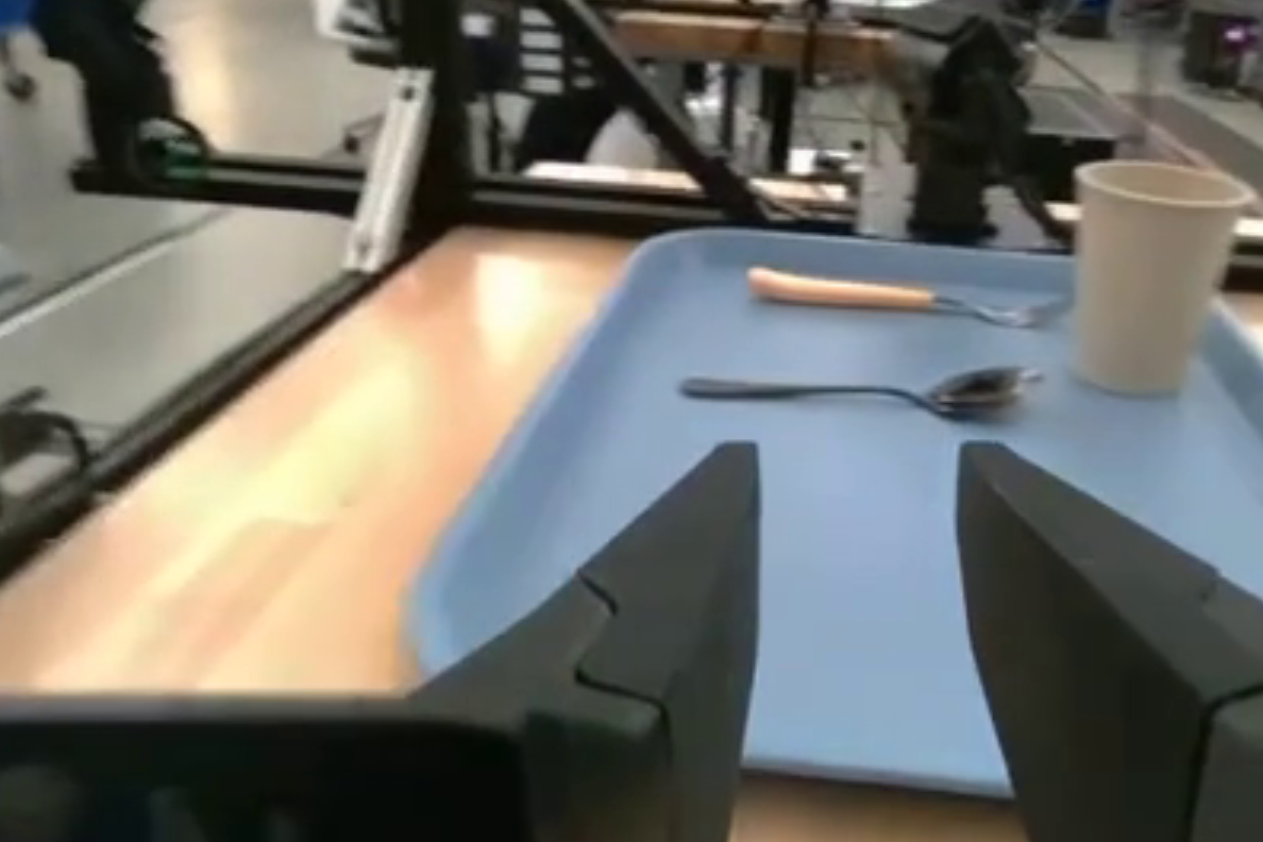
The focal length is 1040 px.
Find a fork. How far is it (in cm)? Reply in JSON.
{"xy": [897, 298], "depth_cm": 60.8}
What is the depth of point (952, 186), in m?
0.703
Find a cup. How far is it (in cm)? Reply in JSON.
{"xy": [1156, 275], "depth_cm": 48.5}
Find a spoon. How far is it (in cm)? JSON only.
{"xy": [977, 393], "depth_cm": 50.2}
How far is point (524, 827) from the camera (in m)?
0.035
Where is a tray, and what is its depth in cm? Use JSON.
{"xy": [894, 534], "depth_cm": 39.8}
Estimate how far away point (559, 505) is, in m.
0.402
